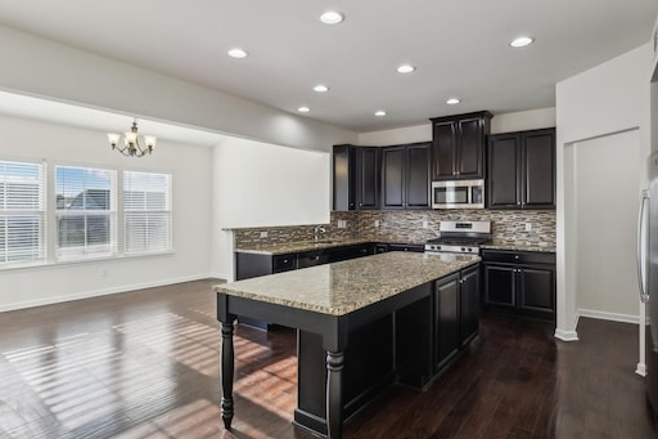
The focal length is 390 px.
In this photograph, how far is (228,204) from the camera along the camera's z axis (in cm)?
802

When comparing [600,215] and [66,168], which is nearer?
[600,215]

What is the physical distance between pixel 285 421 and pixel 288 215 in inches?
192

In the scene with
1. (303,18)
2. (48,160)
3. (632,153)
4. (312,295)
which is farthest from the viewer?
(48,160)

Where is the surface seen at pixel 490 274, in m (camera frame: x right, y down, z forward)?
(2.11, 0.72, 5.01)

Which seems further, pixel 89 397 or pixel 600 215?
pixel 600 215

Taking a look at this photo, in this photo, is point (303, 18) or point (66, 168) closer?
point (303, 18)

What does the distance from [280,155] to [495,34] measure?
487 cm

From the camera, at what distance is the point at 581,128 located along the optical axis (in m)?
3.74

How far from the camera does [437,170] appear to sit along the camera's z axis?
5.62 meters

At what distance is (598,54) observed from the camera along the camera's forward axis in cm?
330

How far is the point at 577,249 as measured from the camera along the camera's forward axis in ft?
15.9

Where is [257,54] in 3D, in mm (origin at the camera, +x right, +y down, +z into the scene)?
(-620, -1439, 3418)

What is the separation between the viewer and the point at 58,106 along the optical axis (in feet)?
17.0

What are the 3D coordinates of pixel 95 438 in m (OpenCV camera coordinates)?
(-1.40, 1.31, 2.40)

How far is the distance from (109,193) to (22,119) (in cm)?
159

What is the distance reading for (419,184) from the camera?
19.5 feet

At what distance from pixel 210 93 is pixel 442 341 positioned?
3.48 meters

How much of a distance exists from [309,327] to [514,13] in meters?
2.47

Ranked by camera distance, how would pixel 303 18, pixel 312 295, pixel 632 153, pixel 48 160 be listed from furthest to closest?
pixel 48 160 > pixel 632 153 > pixel 303 18 > pixel 312 295

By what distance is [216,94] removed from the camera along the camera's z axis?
14.5 feet

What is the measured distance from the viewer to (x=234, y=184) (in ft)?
25.9

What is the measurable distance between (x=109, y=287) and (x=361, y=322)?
5957 millimetres
